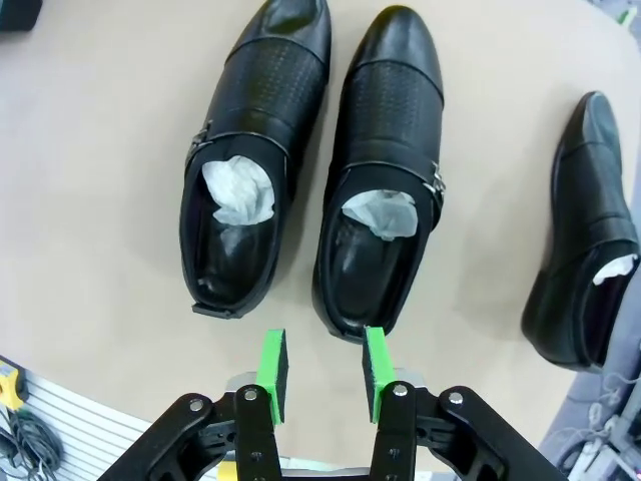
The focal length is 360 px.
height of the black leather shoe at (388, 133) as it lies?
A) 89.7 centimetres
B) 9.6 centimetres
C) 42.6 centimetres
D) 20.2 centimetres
B
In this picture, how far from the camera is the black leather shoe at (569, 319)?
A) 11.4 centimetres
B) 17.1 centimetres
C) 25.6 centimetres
C
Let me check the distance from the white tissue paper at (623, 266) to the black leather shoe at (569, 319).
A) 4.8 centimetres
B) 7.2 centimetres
B
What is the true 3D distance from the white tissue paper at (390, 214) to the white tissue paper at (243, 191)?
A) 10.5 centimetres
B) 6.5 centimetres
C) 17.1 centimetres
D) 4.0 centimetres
A
